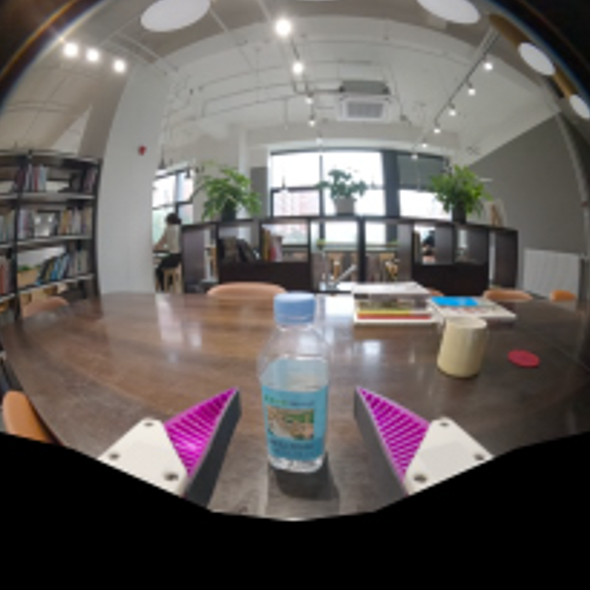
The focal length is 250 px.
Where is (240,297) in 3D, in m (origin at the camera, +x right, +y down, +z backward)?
(-0.236, 0.012, -1.071)

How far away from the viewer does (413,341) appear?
0.522m

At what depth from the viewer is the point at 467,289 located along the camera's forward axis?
162.2 centimetres

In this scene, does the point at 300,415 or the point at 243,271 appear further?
the point at 243,271

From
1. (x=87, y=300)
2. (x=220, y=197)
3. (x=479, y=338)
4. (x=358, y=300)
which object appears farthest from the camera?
(x=220, y=197)

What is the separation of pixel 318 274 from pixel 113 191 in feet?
8.551

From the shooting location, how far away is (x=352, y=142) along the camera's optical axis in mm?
5303

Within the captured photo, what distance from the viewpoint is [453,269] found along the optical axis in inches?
63.27

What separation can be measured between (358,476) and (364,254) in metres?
1.647

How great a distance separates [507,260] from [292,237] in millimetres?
5242

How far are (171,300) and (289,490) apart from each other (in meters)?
1.023

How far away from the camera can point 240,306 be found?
2.959ft

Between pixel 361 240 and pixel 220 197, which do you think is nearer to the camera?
pixel 361 240

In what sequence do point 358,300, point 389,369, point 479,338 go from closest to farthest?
point 479,338 → point 389,369 → point 358,300

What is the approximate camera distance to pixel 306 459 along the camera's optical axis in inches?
7.47

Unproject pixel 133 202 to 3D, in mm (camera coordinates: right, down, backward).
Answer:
(-2085, -1186, -2601)

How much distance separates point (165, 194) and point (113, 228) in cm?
503.3

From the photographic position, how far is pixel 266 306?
909 millimetres

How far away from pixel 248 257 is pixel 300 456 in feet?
6.215

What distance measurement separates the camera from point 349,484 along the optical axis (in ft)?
0.582

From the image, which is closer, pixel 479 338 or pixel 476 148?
pixel 479 338

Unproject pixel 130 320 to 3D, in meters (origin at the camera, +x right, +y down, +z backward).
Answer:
(-0.548, 0.088, -0.709)

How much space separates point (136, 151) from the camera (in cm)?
247.8
